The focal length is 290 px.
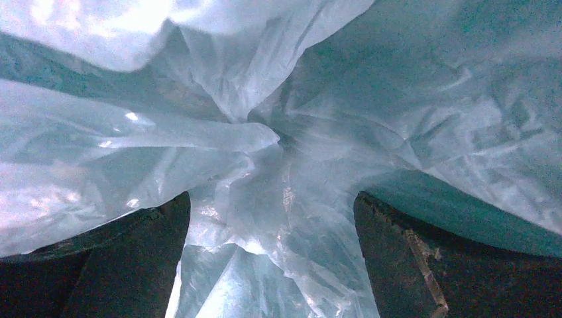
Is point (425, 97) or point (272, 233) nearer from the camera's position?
point (425, 97)

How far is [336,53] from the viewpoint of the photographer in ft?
0.340

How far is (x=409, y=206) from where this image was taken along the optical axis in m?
0.112

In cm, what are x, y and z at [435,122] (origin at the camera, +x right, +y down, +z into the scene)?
(5.7, -1.4, 10.1)

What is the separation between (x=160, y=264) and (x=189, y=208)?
0.039m

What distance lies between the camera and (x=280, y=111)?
4.56 inches

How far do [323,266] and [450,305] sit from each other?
7.5 centimetres

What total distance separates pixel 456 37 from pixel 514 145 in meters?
0.041

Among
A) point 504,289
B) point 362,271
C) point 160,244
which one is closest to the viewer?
point 504,289

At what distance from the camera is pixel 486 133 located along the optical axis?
0.096m

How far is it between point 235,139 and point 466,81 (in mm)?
85

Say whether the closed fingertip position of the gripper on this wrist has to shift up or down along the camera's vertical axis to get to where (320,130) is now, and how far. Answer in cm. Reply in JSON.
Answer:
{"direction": "up", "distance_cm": 3.0}

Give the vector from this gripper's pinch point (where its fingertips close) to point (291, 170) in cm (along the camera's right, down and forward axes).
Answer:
(1.0, -1.4, -2.0)

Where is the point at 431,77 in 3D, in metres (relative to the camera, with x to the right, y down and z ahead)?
(0.053, -0.029, 0.096)

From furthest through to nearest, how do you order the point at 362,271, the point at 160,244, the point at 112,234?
1. the point at 362,271
2. the point at 160,244
3. the point at 112,234

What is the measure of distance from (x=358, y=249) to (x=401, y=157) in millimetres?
51

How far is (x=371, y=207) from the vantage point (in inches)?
4.71

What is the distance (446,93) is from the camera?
97 millimetres

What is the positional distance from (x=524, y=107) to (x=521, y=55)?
0.016 meters

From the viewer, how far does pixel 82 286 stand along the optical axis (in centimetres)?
6.6

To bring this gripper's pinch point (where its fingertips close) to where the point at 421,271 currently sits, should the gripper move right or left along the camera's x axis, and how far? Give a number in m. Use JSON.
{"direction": "right", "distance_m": 0.044}

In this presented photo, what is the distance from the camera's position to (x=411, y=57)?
96mm

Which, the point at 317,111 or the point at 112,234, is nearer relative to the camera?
the point at 112,234

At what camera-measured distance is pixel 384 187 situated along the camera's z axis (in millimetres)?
117

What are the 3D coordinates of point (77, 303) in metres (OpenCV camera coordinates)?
(-0.045, 0.032, 0.065)

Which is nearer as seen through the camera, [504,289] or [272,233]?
[504,289]

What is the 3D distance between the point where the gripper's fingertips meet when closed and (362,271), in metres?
0.057
